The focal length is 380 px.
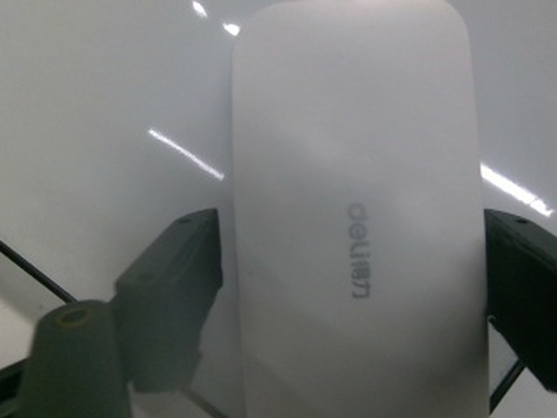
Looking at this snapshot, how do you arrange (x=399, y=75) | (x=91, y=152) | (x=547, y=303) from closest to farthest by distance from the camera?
(x=547, y=303)
(x=399, y=75)
(x=91, y=152)

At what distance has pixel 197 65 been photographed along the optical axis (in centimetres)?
12.6

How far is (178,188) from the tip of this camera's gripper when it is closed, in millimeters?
55

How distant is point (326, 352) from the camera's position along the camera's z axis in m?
0.082

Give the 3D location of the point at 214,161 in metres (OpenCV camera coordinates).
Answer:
(-0.020, -0.015, 0.124)

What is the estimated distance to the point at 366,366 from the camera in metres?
0.080

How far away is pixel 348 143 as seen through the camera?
8.5cm

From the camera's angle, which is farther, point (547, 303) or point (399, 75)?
point (399, 75)

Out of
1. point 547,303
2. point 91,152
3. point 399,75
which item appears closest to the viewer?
point 547,303

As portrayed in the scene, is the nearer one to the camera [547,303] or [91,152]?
[547,303]

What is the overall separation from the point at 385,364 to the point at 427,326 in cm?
1.2

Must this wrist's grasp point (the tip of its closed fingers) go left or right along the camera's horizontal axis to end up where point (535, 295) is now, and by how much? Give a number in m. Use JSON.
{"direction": "right", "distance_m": 0.030}

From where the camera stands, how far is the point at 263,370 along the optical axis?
0.276 feet

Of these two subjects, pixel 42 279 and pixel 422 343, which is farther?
pixel 42 279

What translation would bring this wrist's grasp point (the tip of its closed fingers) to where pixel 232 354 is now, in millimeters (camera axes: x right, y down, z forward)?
(-34, 41, 15)

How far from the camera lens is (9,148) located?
137 mm

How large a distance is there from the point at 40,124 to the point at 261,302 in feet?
0.339

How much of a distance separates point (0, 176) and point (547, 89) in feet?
0.625

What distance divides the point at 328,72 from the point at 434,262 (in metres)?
0.050

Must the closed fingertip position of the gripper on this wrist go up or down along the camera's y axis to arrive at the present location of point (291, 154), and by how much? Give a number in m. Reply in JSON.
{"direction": "up", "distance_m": 0.019}

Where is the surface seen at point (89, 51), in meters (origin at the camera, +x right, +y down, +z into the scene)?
(-0.062, -0.052, 0.130)

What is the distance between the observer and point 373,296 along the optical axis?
0.081m

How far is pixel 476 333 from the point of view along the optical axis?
0.079 metres

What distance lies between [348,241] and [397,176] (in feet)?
0.060

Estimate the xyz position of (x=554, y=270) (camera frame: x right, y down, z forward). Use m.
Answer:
(0.050, 0.011, 0.064)

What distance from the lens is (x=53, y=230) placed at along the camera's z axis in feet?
0.443
